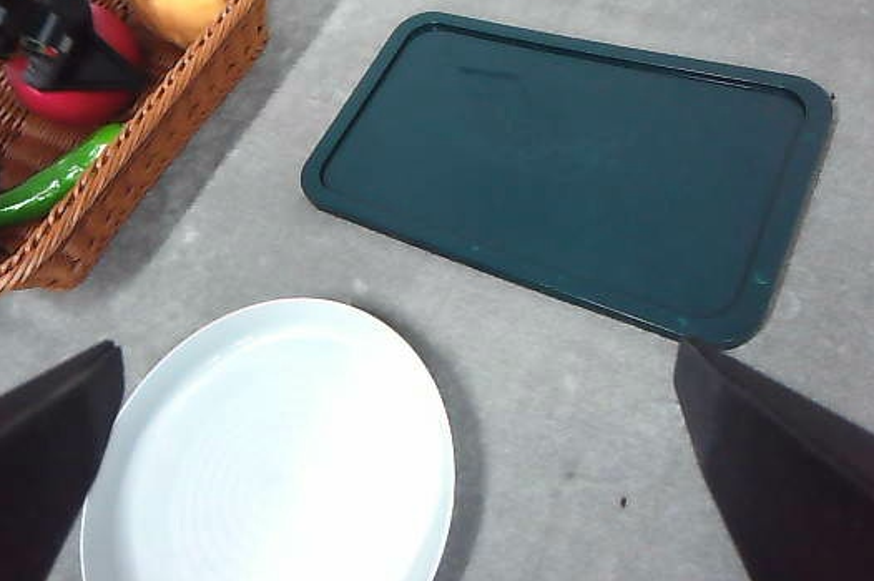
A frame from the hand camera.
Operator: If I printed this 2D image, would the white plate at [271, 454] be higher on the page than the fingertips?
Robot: No.
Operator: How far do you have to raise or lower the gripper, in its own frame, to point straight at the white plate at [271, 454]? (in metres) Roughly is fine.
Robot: The up/down offset of the white plate at [271, 454] from the tool axis, in the gripper's frame, is 0.18 metres down.
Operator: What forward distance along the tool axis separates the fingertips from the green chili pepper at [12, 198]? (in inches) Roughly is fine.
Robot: Around 13 inches forward.
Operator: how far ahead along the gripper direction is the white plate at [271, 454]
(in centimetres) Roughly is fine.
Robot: About 19 centimetres.
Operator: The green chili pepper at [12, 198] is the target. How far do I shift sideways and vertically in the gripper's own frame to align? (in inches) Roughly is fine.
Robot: Shift 10 inches to the left and 4 inches down.
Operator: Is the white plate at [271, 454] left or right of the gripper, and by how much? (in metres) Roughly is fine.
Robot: About 0.06 metres to the left, I think.
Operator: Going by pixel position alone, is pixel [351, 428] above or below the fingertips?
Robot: In the photo, pixel [351, 428] is below the fingertips.
